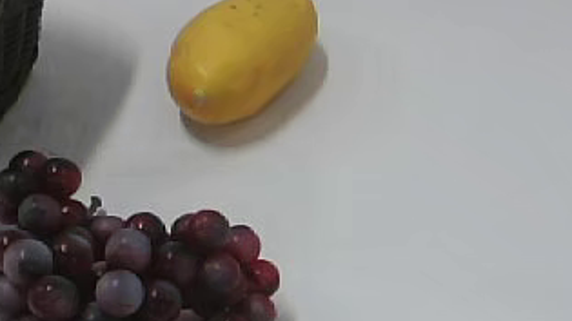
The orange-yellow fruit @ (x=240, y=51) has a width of 6.2 cm.
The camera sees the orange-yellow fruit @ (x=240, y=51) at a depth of 47.4 cm.
